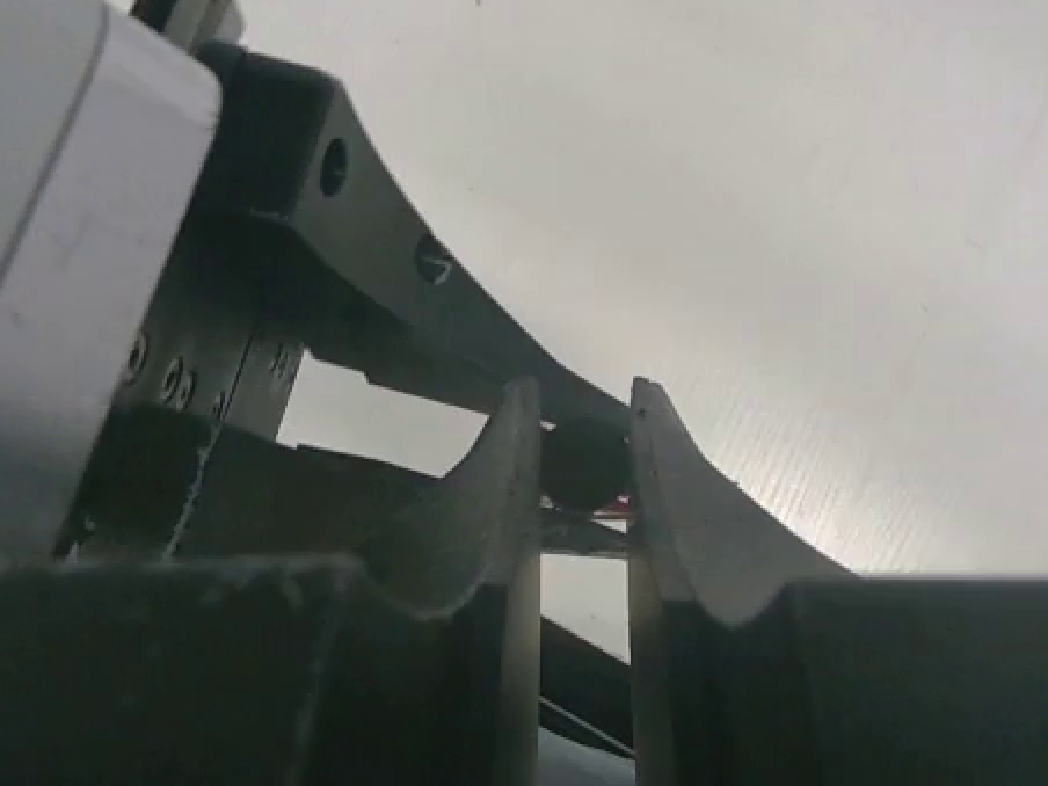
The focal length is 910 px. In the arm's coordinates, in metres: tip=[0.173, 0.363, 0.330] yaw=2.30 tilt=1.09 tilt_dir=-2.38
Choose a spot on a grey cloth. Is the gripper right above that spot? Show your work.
Grey cloth: at (585, 784)
Spot straight below the gripper: (638, 456)
Offset right in the image ≈ -0.023 m
Offset up in the image ≈ -0.140 m
Image right, in the arm's axes = (cos(yaw), sin(yaw)) = (cos(2.30), sin(2.30)) = (-0.666, 0.746)
Image up, in the arm's axes = (-sin(yaw), cos(yaw)) = (-0.746, -0.666)
Move = offset right × image right + offset up × image up = -0.023 × (-0.666, 0.746) + (-0.140) × (-0.746, -0.666) = (0.120, 0.076) m
New position = tip + move = (0.173, 0.363) + (0.120, 0.076) = (0.293, 0.439) m
Length of the move = √(0.120² + 0.076²) = 0.142 m
Lined up (within 0.02 m)? 0.142 ≥ 0.02, so no
